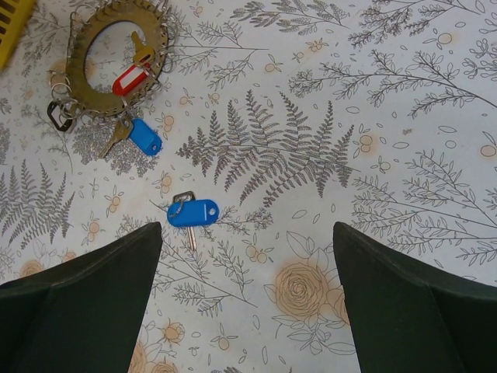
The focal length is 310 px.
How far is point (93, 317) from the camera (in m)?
0.085
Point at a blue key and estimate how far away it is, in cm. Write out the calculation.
Pixel: (197, 213)
Opposite edges: (191, 200), (194, 226)
Span in the image = √((194 − 191)² + (226 − 200)²) = 26 px
Real span ≈ 2.3 cm
Depth = focal length × real span / span in the image = 310 × 2.3 / 26 = 27.4 cm
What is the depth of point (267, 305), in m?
0.238
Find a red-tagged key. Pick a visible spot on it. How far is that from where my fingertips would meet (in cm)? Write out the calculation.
Where the fingertips would meet: at (245, 229), depth ≈ 14.9 cm
Red-tagged key: at (135, 74), depth ≈ 31.6 cm
Ahead = object depth − fingertip depth = 31.6 − 14.9 = 16.7 cm
Right of the fingertips ≈ -11.7 cm
Down from the fingertips ≈ -14.0 cm
Distance = √(ahead² + right² + down²) = √(16.7² + (-11.7)² + (-14.0)²) = 24.7 cm
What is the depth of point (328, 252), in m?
0.229
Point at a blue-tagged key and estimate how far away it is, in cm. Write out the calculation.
Pixel: (145, 139)
Opposite edges: (136, 145), (151, 129)
Span in the image = √((151 − 136)² + (145 − 129)²) = 22 px
Real span ≈ 2.2 cm
Depth = focal length × real span / span in the image = 310 × 2.2 / 22 = 31.0 cm
